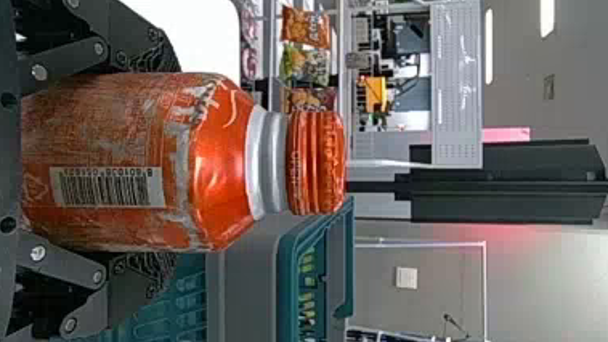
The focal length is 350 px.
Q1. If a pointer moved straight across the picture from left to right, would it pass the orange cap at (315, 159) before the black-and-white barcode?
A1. no

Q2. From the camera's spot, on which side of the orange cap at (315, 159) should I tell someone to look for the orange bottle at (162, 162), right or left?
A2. left

